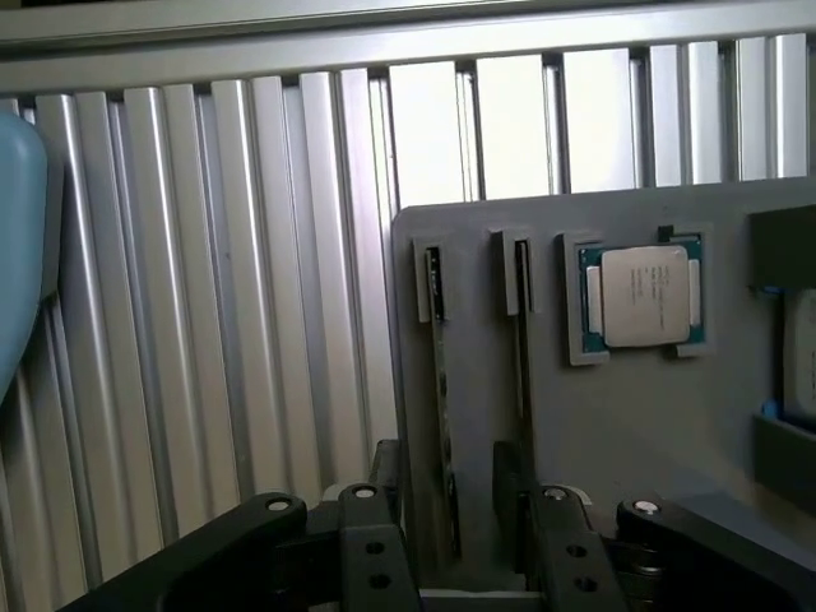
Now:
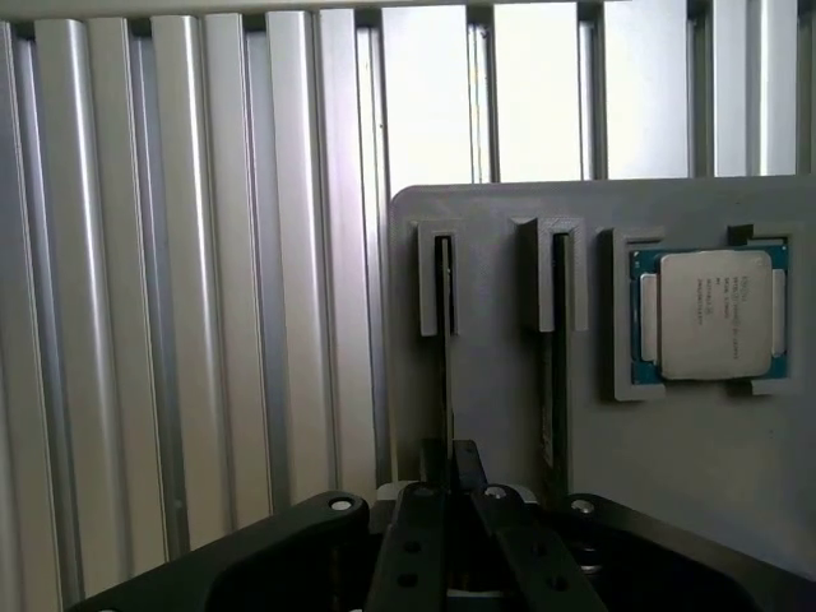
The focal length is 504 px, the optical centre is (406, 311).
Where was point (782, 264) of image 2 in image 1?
[696, 255]
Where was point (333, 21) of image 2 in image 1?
[351, 78]
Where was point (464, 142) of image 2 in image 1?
[455, 169]
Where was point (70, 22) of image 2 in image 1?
[150, 89]
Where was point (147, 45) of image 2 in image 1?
[207, 101]
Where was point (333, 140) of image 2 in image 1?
[354, 172]
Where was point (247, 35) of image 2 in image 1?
[284, 90]
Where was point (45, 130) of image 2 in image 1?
[133, 172]
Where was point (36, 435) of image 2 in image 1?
[136, 404]
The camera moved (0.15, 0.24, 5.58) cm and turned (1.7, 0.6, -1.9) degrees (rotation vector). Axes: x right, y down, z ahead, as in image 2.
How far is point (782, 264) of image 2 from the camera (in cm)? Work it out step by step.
Match in image 1: (696, 255)
Lens distortion: small
With the camera's turn undone = (696, 255) rotated by (-1.7, -0.6, 1.9) degrees = (690, 280)
Shift in x = 690 - 782 = -92 px
Pixels from centre = 690 - 406 = 284 px
Depth = (focal length * move right - pixels from centre * move ahead) / shift = (504 * 0.15 - 284 * 5.58) / (-92) = (75.6 - 1584.72) / (-92) = -1509.12 / (-92) = 16.4 cm
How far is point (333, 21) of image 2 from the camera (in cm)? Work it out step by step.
Match in image 1: (351, 78)
Lens distortion: small
With the camera's turn undone = (351, 78) rotated by (-1.7, -0.6, 1.9) degrees = (354, 94)
Shift in y = 94 - 21 = 73 px
Pixels from centre = 94 - 311 = -217 px
Depth = (focal length * move down - pixels from centre * move ahead) / shift = (504 * 0.24 - (-217) * 5.58) / 73 = (120.96 - (-1210.86)) / 73 = 1331.82 / 73 = 18.2 cm
